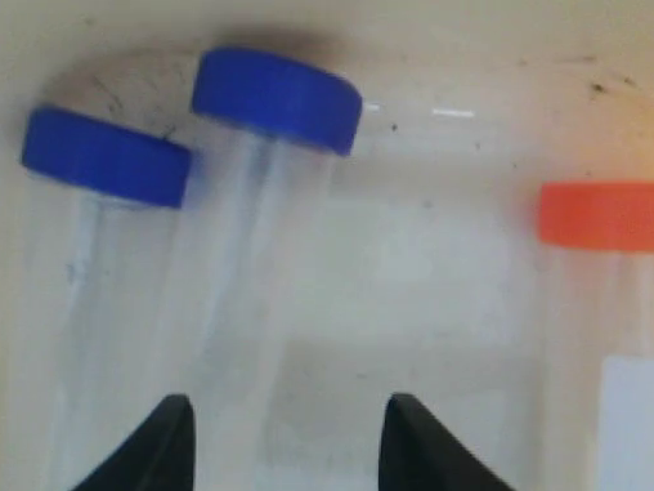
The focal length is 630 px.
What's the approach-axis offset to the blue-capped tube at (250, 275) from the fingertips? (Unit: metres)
Approx. 0.039 metres
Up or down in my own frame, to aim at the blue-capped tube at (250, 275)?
Up
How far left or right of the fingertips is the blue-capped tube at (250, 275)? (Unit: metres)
0.009 metres to the left
